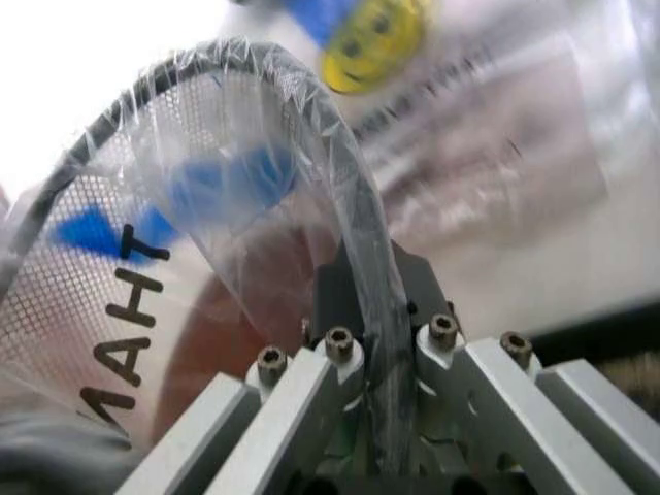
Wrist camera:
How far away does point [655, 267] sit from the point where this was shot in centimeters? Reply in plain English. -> About 31.8 cm.
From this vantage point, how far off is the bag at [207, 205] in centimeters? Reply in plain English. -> The bag at [207, 205] sits about 17.8 cm away.
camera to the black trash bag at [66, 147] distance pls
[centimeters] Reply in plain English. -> I don't see the black trash bag anywhere in the frame.
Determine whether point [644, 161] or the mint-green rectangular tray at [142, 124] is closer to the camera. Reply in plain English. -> I don't see a mint-green rectangular tray.
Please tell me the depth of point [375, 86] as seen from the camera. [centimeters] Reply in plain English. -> Point [375, 86] sits about 33.1 cm away.
